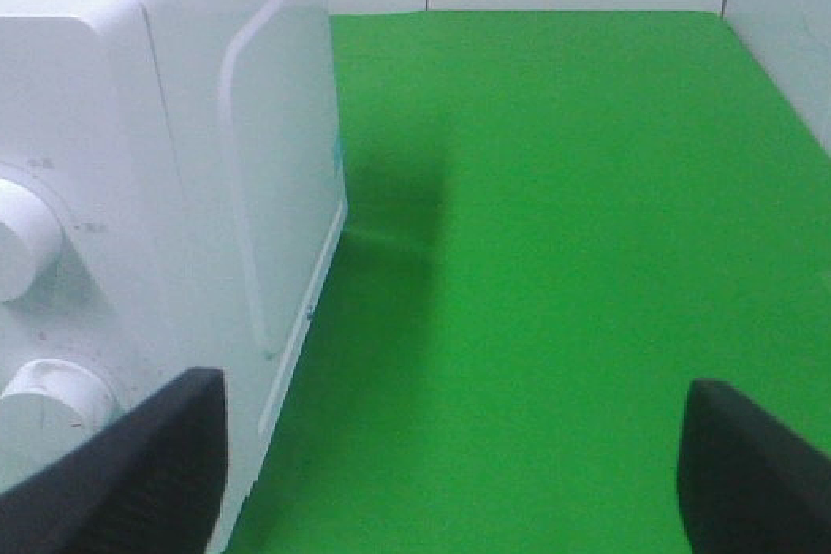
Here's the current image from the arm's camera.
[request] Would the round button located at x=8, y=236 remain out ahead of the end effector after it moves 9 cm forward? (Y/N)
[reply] Y
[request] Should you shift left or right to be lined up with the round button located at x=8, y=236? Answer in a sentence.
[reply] The round button located at x=8, y=236 is positioned to the gripper's left.
